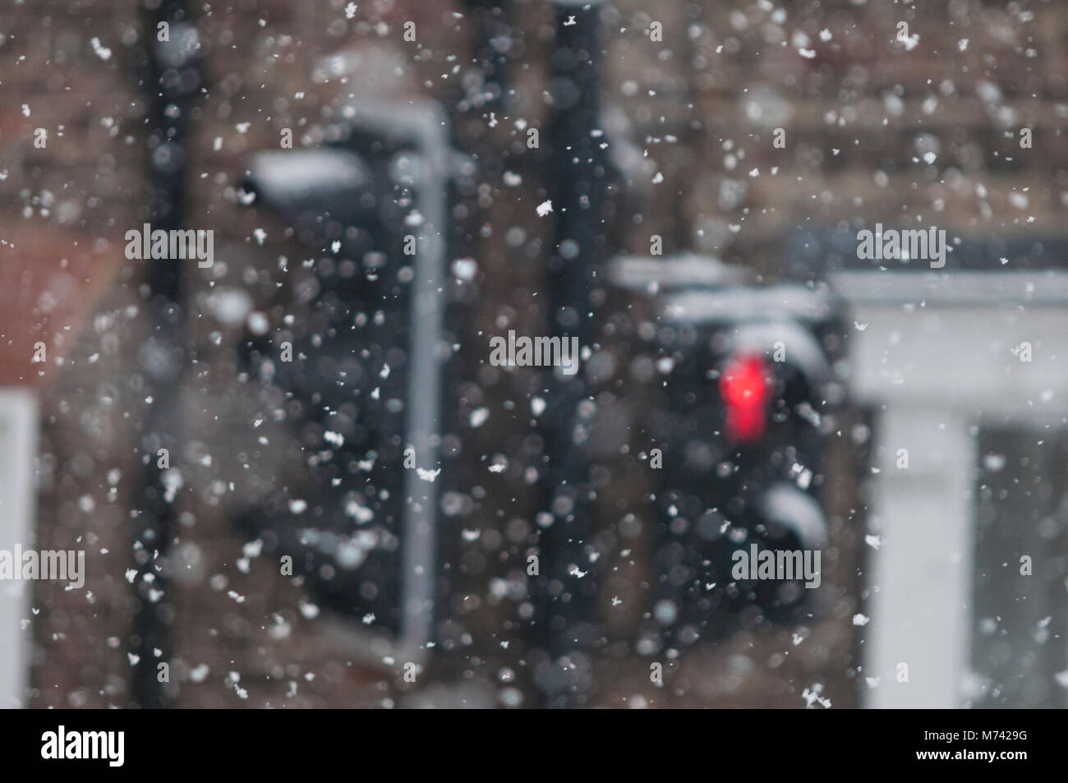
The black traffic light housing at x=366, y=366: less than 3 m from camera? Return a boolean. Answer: True
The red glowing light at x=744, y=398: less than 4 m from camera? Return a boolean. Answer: True
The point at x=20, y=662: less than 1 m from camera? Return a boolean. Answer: False
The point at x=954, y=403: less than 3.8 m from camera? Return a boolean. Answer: True
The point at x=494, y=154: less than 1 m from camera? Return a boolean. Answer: False
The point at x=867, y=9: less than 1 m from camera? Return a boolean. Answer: False
